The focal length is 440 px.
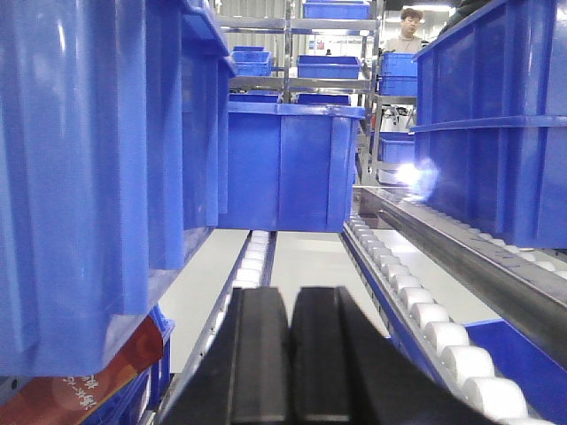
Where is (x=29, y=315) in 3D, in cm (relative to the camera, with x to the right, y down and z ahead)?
(-10.4, 4.9, 18.1)

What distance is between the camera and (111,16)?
17.7 centimetres

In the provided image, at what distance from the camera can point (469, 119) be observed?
68.0cm

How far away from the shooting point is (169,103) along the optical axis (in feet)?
0.84

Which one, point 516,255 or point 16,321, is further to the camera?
point 516,255

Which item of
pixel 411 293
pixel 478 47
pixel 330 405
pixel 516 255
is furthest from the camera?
pixel 478 47

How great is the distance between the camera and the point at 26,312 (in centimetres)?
18.0

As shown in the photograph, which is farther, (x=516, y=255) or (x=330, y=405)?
(x=516, y=255)

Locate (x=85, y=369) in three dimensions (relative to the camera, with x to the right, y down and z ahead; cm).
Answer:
(-8.5, 7.4, 19.0)

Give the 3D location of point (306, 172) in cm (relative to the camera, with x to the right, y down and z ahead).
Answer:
(2.9, -3.3, 57.8)

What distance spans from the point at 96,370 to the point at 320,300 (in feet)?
0.45

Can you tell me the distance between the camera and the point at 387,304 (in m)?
0.43

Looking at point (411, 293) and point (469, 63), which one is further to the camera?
point (469, 63)

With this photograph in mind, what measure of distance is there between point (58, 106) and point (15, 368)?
10.8 centimetres

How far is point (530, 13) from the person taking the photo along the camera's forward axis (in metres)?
0.54

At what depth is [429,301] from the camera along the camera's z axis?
0.36 metres

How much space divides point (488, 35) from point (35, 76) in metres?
0.65

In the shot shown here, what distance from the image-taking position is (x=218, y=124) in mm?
518

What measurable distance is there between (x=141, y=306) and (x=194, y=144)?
0.748 ft

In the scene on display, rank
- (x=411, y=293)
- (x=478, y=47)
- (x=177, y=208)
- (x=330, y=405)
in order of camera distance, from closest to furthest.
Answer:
(x=330, y=405), (x=177, y=208), (x=411, y=293), (x=478, y=47)

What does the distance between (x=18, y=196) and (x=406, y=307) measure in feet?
0.95

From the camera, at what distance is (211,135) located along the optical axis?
44.9cm

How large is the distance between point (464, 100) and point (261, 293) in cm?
72.2
